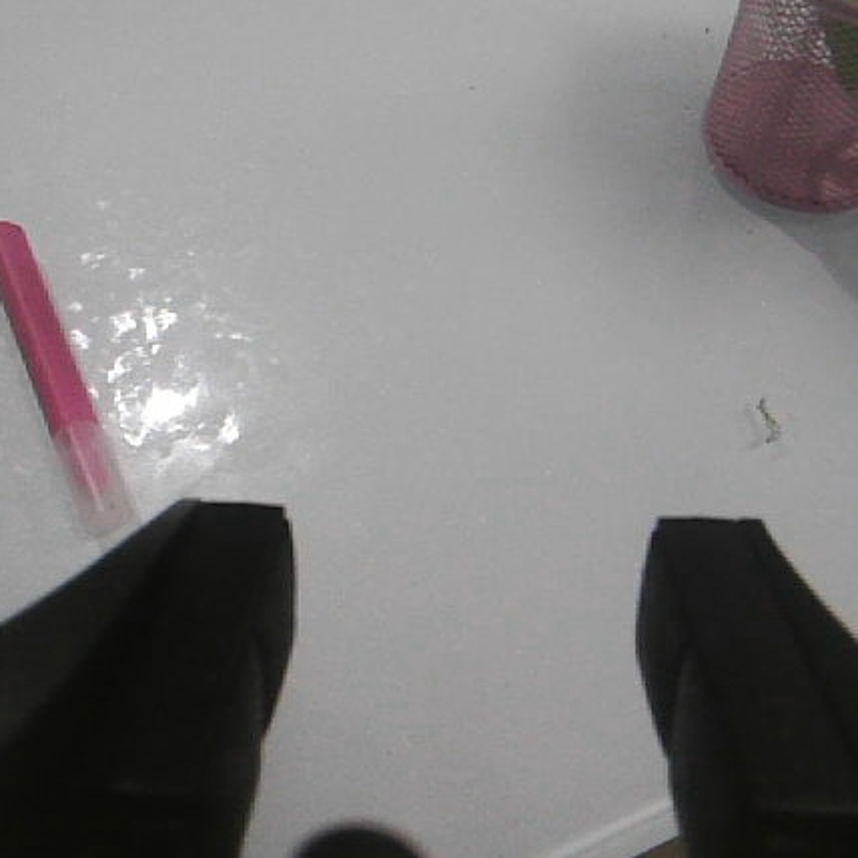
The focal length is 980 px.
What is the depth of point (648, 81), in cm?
42.3
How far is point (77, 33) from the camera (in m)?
0.43
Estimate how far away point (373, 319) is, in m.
0.36
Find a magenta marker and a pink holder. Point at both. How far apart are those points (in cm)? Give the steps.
Magenta marker: pixel (79, 438), depth ≈ 32.4 cm
Pink holder: pixel (830, 81), depth ≈ 33.3 cm
Difference across the image ≈ 27.6 cm
Depth difference = 33.3 − 32.4 = 0.9 cm
Distance = √(difference across the image² + depth difference²) = √(27.6² + 0.9²) = 27.6 cm
